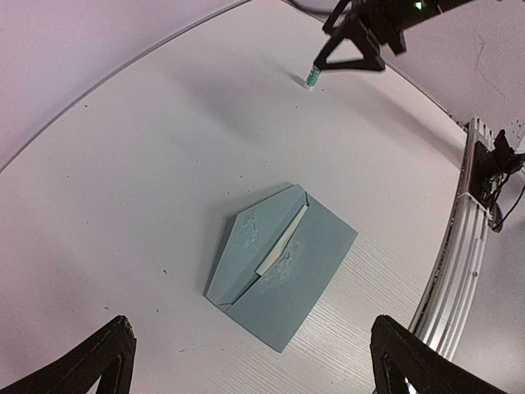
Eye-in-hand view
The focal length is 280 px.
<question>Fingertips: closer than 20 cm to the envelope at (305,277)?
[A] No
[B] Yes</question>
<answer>[A]</answer>
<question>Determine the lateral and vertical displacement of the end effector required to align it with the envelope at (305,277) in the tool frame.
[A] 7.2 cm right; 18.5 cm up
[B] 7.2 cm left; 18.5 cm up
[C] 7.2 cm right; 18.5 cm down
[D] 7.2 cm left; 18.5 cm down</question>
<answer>[C]</answer>
